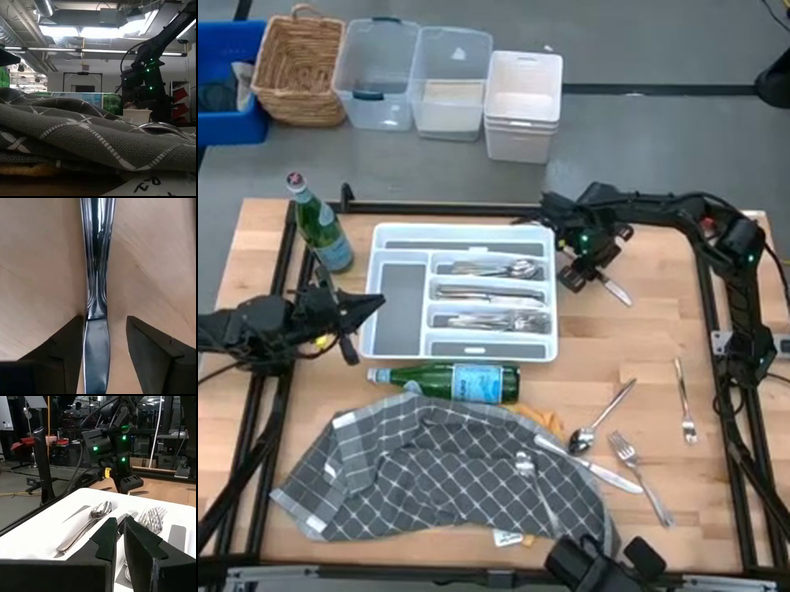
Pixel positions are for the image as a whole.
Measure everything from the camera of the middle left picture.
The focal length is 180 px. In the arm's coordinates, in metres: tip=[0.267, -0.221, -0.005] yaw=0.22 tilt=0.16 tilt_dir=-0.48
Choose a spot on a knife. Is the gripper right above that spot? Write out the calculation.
Knife: at (98, 263)
Spot straight below the gripper: (105, 324)
Offset right in the picture ≈ -0.006 m
Offset up in the picture ≈ 0.039 m
Picture right, in the arm's axes = (cos(yaw), sin(yaw)) = (cos(0.22), sin(0.22)) = (0.976, 0.218)
Picture up, in the arm's axes = (-sin(yaw), cos(yaw)) = (-0.218, 0.976)
Move = offset right × picture right + offset up × picture up = -0.006 × (0.976, 0.218) + 0.039 × (-0.218, 0.976) = (-0.014, 0.037) m
Goal = tip + move = (0.267, -0.221) + (-0.014, 0.037) = (0.253, -0.184) m
Length of the move = √((-0.014)² + 0.037²) = 0.040 m
Lined up (within 0.02 m)? 0.040 ≥ 0.02, so no
